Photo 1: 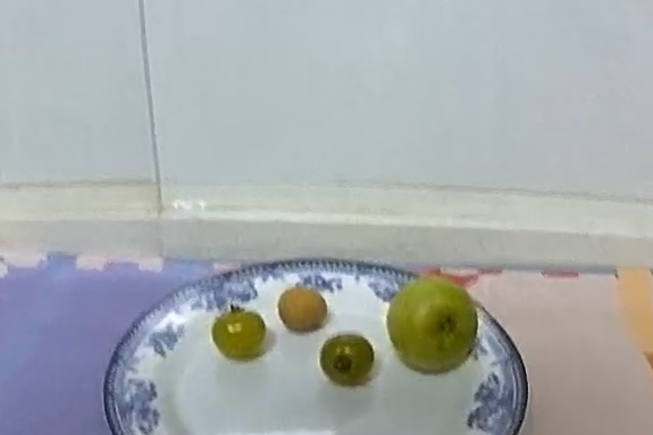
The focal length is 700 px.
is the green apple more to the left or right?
Right.
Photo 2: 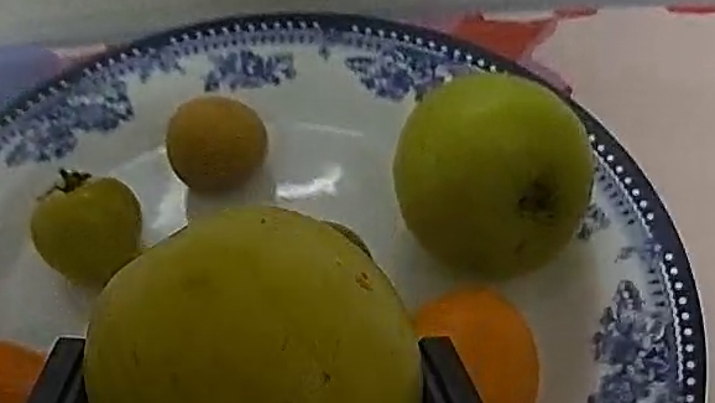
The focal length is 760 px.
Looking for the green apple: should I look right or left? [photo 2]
Right.
